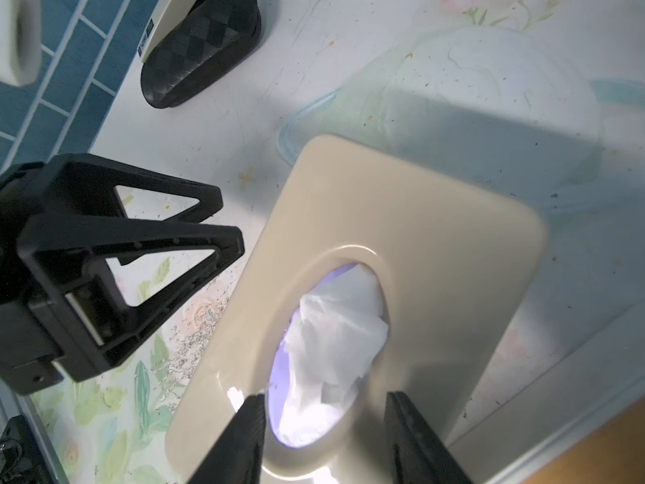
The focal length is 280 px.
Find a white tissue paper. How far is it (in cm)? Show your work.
Position in the image: (337, 334)
Opposite edges: (285, 338), (367, 372)
Apparent size = √((367 − 285)² + (372 − 338)²) = 89 px
Actual size ≈ 3.5 cm
Distance = focal length × actual size ÷ apparent size = 280 × 3.5 ÷ 89 = 11.0 cm
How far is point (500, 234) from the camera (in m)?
0.100
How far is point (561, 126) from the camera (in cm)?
18.2
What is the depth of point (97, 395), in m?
0.313
